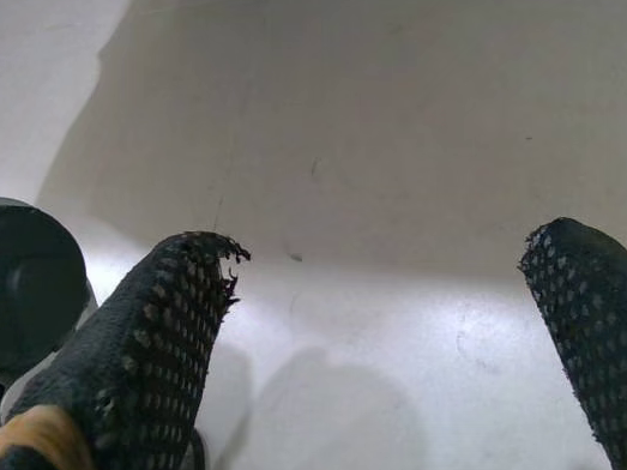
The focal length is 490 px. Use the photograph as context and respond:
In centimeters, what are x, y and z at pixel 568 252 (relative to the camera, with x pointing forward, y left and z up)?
(8.2, -4.4, -0.3)

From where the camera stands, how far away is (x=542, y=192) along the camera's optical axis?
406 mm

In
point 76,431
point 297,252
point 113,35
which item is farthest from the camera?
point 113,35

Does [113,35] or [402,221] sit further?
[113,35]

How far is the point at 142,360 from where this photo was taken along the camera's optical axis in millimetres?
65

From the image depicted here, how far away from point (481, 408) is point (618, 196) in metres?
0.203

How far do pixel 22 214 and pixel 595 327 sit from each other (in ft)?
0.914

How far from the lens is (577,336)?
7.8cm

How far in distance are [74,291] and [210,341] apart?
23.7 centimetres

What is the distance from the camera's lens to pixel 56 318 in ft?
0.902

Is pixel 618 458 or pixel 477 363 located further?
pixel 477 363

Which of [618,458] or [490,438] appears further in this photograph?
[490,438]

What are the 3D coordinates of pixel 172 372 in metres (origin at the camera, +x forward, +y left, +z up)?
(0.070, 0.020, -0.019)

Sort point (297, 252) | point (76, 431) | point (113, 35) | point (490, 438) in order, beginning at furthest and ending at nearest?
1. point (113, 35)
2. point (297, 252)
3. point (490, 438)
4. point (76, 431)

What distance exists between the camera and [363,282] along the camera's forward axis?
0.450m

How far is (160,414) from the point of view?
0.220 ft

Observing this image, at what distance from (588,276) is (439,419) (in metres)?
0.344

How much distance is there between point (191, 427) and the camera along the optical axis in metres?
0.075

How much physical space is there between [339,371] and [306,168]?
209mm

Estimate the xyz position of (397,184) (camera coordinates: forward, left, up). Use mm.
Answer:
(465, -81, 49)

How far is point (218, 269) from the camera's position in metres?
0.091

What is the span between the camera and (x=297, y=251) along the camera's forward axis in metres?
0.487

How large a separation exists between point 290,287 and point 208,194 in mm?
156
